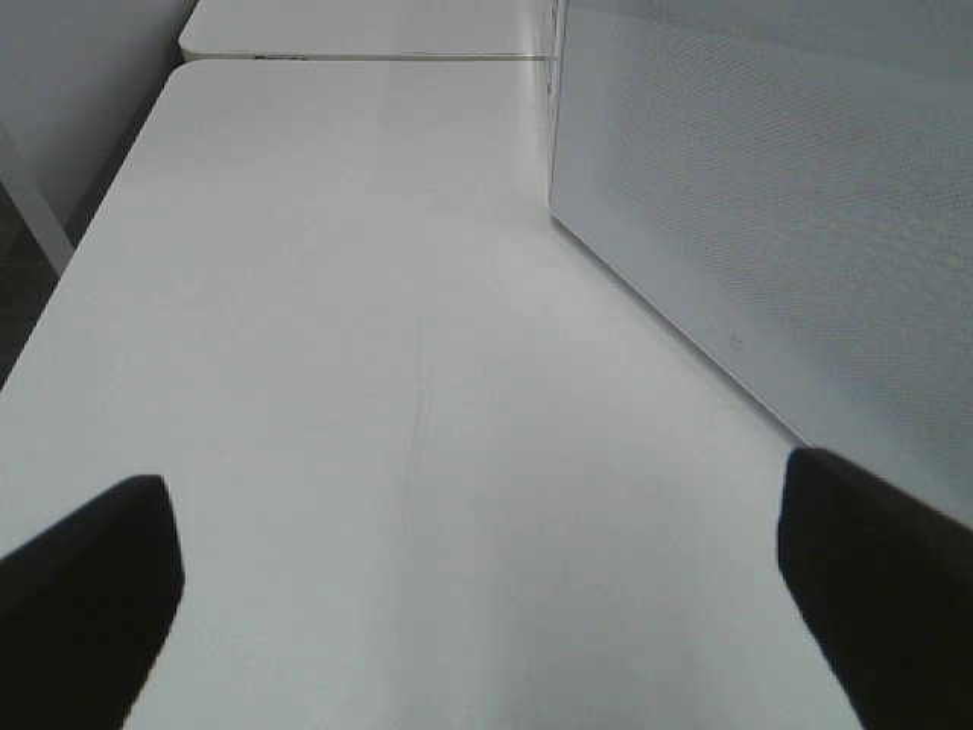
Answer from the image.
I need to point straight at the microwave seen at 759,198. How much left/right, how much up/down?
Options: 13.8 centimetres right and 0.3 centimetres up | 13.8 centimetres left and 0.3 centimetres up
13.8 centimetres right and 0.3 centimetres up

how far do the fingers have to go forward to get to the microwave seen at 759,198
Options: 26.4 centimetres | 9.0 centimetres | 15.4 centimetres | 5.2 centimetres
26.4 centimetres

